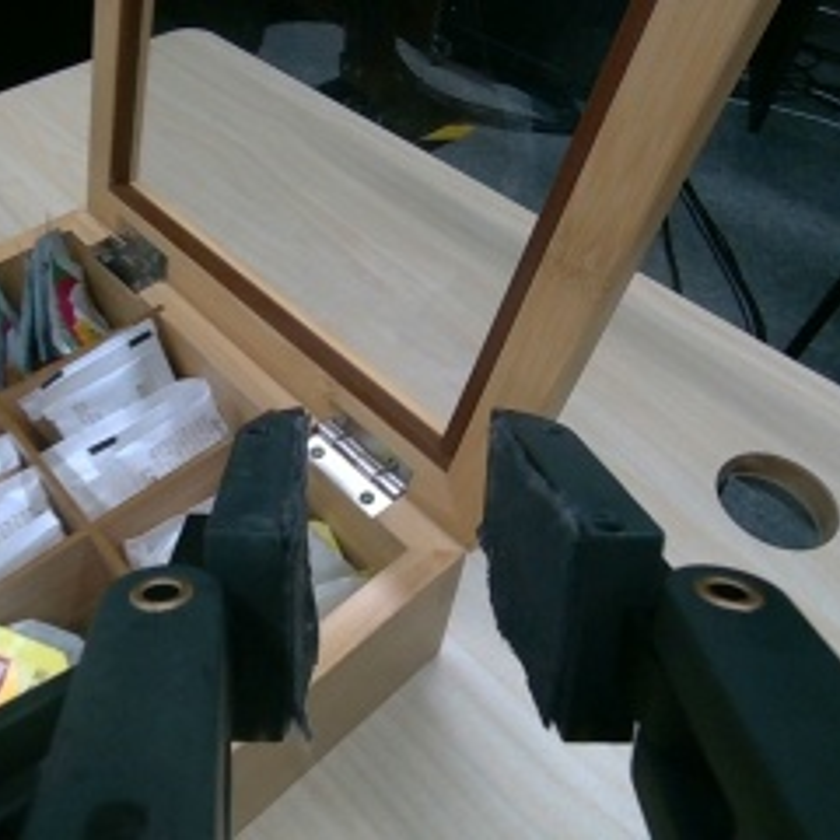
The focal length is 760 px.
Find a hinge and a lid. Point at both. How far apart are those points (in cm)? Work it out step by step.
Hinge: pixel (351, 456), depth ≈ 24.9 cm
Lid: pixel (407, 285), depth ≈ 22.8 cm
Gap across the image ≈ 5.5 cm
Depth gap = 24.9 − 22.8 = 2.1 cm
Straight-line distance = √(gap across the image² + depth gap²) = √(5.5² + 2.1²) = 5.9 cm
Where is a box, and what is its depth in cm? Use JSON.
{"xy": [246, 341], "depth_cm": 27.7}
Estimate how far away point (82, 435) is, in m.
0.269
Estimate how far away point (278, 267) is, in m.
0.266
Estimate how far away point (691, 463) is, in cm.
34.0
